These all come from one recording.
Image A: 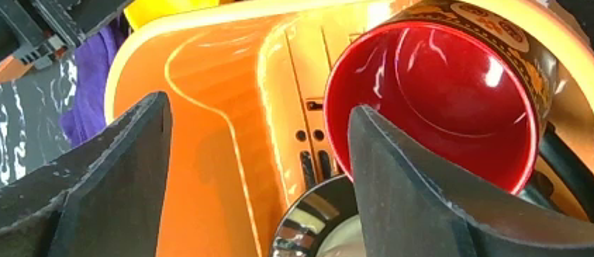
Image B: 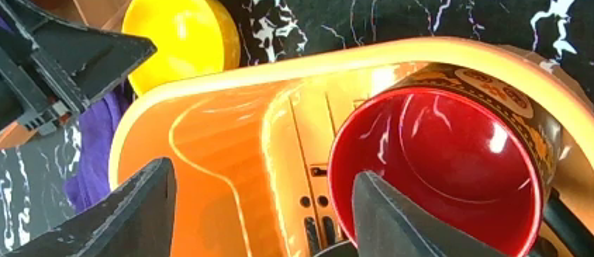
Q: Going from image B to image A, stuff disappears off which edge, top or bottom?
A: Top.
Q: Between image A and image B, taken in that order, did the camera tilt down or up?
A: Up.
